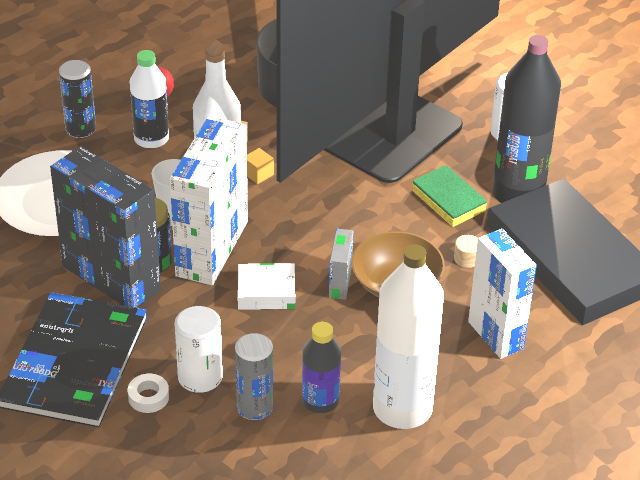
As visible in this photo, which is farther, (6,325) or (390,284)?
(6,325)

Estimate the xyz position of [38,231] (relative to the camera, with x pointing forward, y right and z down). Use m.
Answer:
(2.642, -0.451, -0.014)

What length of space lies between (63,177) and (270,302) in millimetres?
369

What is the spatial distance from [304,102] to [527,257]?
0.445 meters

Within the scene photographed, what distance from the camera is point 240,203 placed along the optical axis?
2.627 meters

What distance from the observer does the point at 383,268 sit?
2.614 m

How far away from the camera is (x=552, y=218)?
2.653m

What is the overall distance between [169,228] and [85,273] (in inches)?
5.91

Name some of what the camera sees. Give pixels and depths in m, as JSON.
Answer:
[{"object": "monitor", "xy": [362, 73], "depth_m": 2.675}]

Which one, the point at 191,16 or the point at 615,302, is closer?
the point at 615,302

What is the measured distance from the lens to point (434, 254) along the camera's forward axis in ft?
8.510

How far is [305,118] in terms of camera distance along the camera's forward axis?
2.597 metres

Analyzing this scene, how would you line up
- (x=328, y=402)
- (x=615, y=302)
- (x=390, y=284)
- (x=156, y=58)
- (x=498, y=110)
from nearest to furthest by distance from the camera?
(x=390, y=284) < (x=328, y=402) < (x=615, y=302) < (x=498, y=110) < (x=156, y=58)

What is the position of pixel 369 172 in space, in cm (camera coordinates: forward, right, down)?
(277.8, 8.3, -11.4)

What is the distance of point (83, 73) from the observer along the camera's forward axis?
9.042 feet

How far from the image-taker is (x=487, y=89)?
2962 millimetres

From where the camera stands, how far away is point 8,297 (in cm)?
255.8

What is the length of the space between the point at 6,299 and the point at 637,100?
1175 mm
